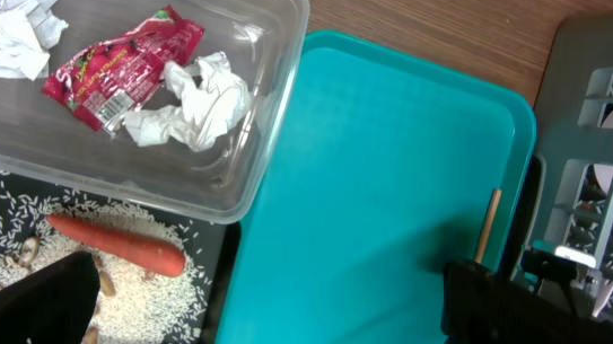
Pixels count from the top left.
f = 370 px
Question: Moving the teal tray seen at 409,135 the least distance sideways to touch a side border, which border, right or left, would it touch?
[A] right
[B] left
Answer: A

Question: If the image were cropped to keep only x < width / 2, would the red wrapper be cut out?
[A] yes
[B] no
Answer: B

